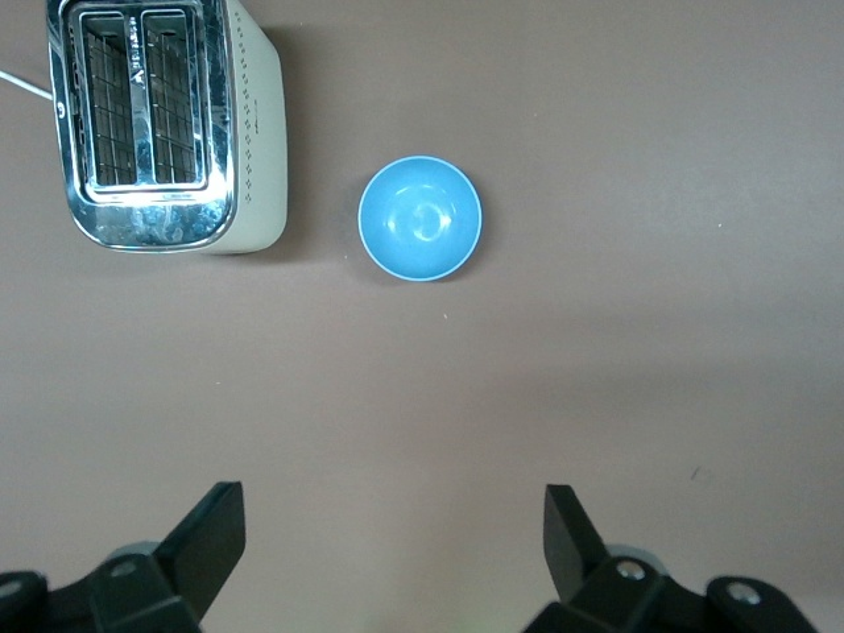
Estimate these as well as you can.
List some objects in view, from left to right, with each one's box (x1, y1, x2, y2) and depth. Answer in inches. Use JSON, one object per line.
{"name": "white toaster", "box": [47, 0, 287, 253], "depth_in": 18.1}
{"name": "blue bowl", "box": [359, 156, 481, 281], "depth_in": 23.2}

